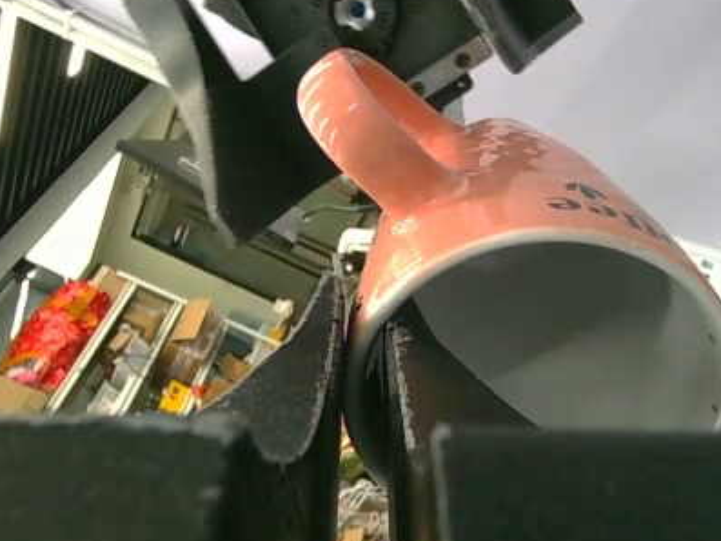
Is the point at x=502, y=295 further back in the scene than the point at x=365, y=51? Write 1 for yes and 0 for no.
0

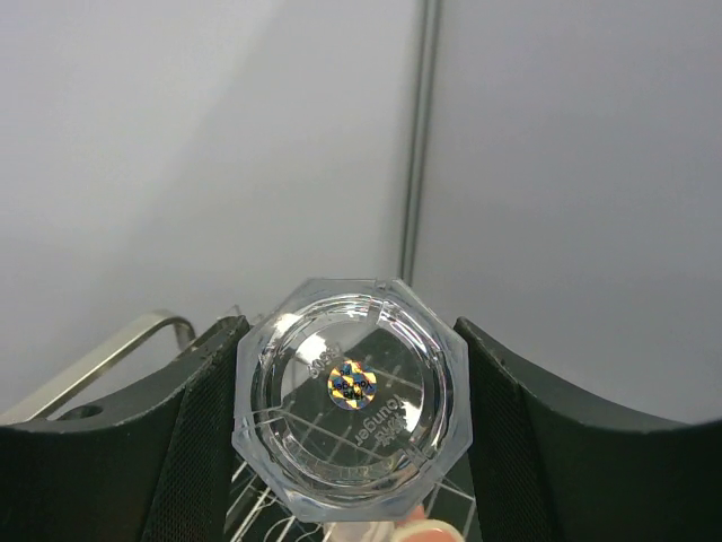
Is the point at x=688, y=274 further back in the scene than the point at x=336, y=477? Write 1 for yes and 0 for no.
1

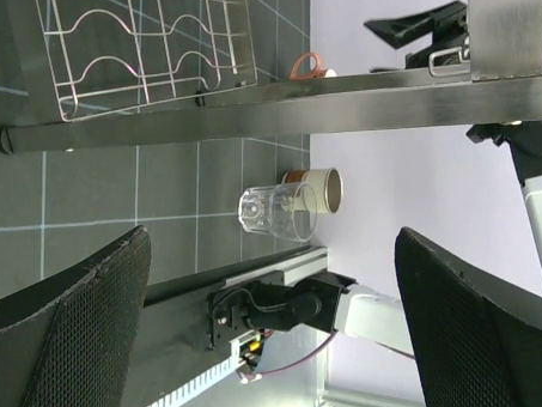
Is the point at x=384, y=211 further back in the scene than the point at x=127, y=83? Write 1 for yes and 0 for no.
1

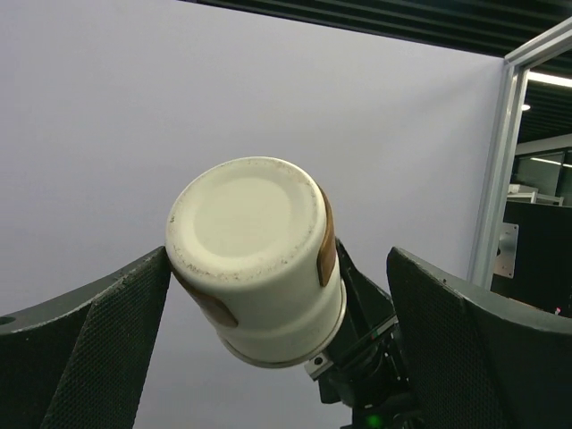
Is the point at x=362, y=402 further back in the scene than the point at x=476, y=148? Write 1 for yes and 0 for no.
0

